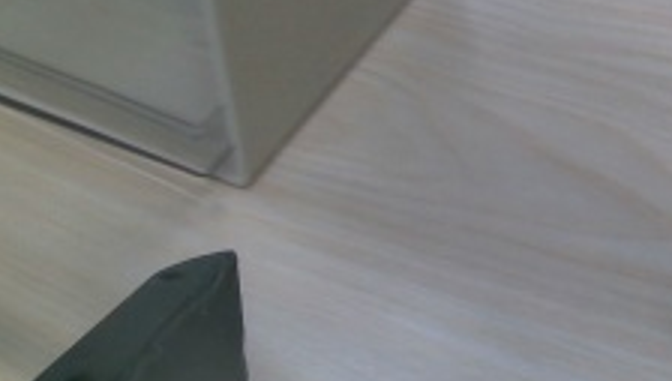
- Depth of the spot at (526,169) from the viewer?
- It's roughly 17.6 centimetres from the lens.
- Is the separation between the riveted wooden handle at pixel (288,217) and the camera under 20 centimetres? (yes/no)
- I can't answer that: there isn't a riveted wooden handle in the photo.
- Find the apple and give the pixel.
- The camera can't see the apple from here.
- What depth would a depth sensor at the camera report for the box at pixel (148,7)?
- 25.3 centimetres.
